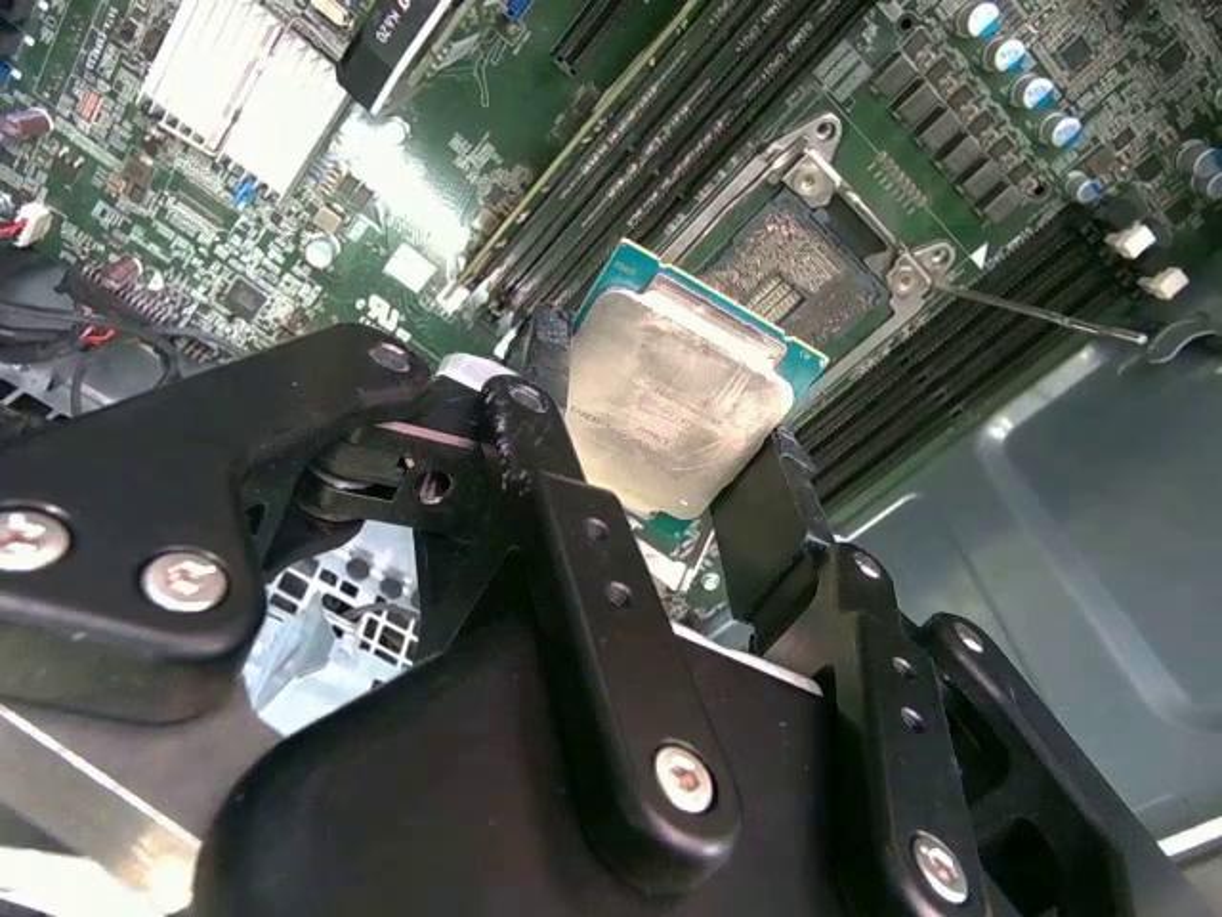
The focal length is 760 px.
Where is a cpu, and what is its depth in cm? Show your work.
Pixel: (673, 405)
Edges: (571, 339), (757, 449)
Span in the image = sqrt((757 - 571)**2 + (449 - 339)**2) = 216 px
Real span ~ 4.2 cm
Distance = focal length * real span / span in the image = 760 * 4.2 / 216 = 14.8 cm
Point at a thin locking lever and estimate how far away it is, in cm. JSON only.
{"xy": [1041, 312], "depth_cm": 23.7}
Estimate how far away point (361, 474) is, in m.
0.101
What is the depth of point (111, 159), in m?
0.224
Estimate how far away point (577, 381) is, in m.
0.142
